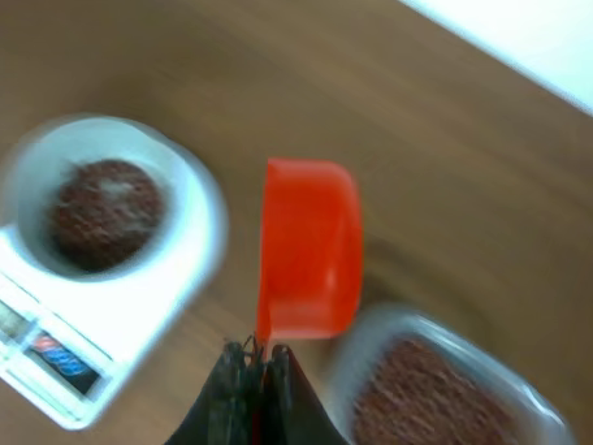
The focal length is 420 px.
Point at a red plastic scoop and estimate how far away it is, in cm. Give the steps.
Location: (312, 245)
Edges: (261, 249), (360, 254)
Size in the image = sqrt((360 - 261)**2 + (254 - 249)**2) = 99 px
Physical size ~ 2.3 cm
Distance = focal length * physical size / size in the image = 420 * 2.3 / 99 = 9.8 cm
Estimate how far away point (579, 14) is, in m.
0.380
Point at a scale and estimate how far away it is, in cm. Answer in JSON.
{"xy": [61, 327], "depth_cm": 32.8}
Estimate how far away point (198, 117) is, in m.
0.409
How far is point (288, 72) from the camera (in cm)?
43.2
